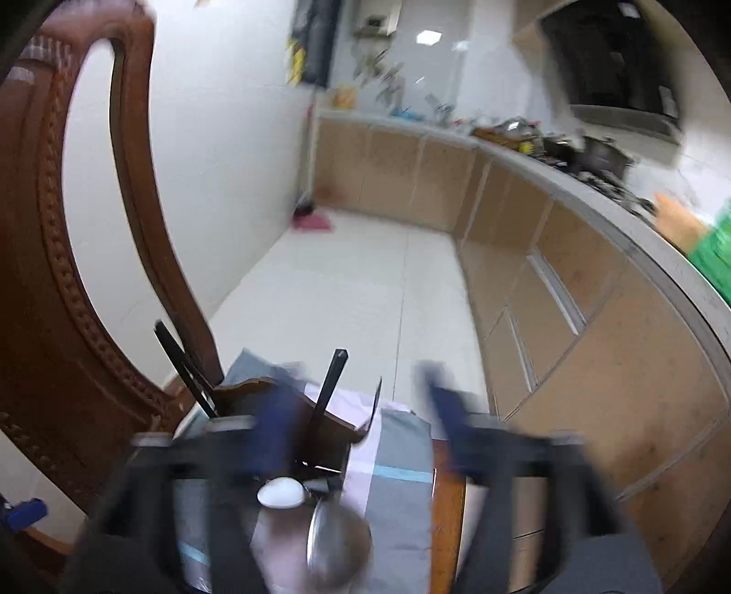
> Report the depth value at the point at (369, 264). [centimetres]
154.5 cm.
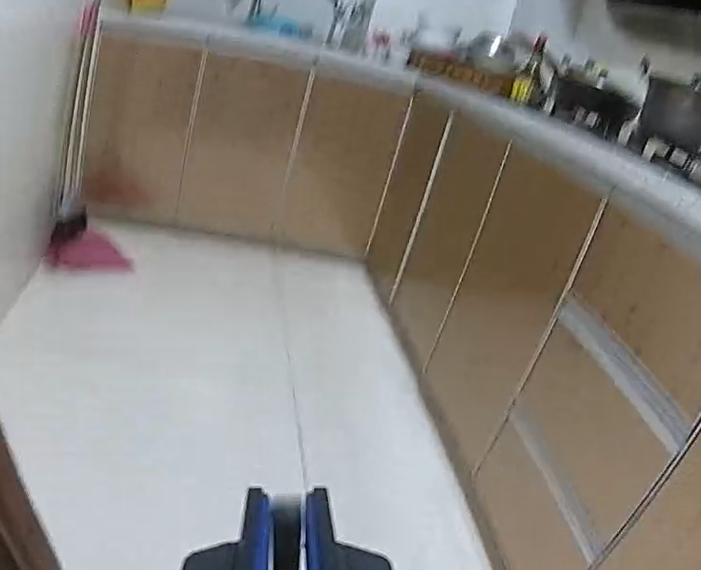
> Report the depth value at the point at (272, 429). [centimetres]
130.4 cm.
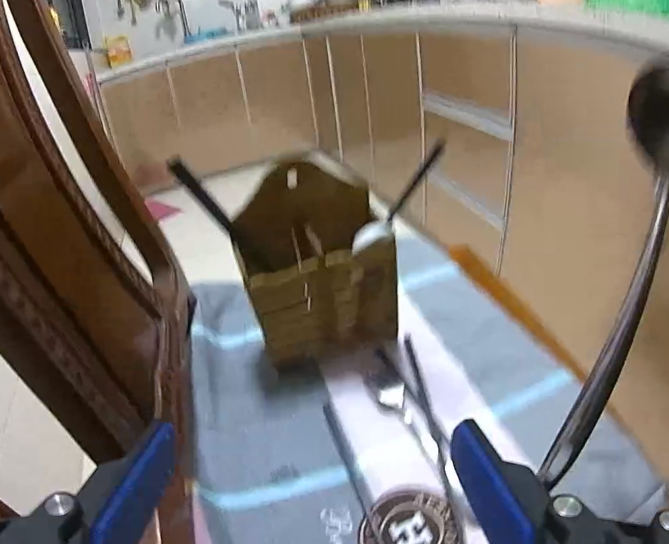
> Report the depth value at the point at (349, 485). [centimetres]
28.5 cm.
